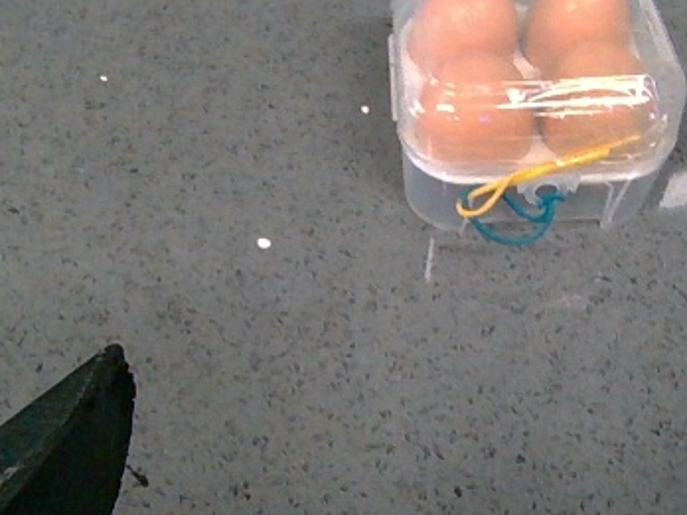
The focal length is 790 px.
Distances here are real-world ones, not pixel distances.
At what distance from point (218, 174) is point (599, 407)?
6.64 inches

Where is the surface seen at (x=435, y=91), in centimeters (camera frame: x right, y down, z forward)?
(3.1, -5.6, 26.3)

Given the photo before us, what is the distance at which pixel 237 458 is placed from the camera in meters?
0.248

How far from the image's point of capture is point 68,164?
32.5 centimetres

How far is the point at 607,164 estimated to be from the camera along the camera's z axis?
0.263m

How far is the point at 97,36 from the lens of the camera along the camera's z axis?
37.4 centimetres

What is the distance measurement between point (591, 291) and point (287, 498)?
0.127 metres

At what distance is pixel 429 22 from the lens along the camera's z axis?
0.931 ft

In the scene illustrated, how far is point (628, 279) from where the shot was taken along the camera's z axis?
11.03 inches

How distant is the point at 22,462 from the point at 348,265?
213mm

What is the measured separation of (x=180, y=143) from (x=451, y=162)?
12.2 cm

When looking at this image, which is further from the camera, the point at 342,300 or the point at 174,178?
the point at 174,178

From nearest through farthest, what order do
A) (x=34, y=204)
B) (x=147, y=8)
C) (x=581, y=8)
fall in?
(x=581, y=8) → (x=34, y=204) → (x=147, y=8)

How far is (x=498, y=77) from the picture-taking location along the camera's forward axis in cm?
26.1

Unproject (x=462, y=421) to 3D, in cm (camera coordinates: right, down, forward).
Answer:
(3.8, 5.2, 25.1)

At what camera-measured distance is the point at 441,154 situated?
0.876 ft

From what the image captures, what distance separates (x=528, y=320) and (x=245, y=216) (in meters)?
0.113

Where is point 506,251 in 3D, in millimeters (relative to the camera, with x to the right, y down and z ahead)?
(60, -2, 290)

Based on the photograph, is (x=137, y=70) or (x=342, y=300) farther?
(x=137, y=70)

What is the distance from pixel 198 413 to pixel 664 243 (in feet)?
0.581

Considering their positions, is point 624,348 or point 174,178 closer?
point 624,348

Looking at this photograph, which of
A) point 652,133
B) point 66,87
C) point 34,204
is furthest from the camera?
point 66,87

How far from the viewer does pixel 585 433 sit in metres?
0.247
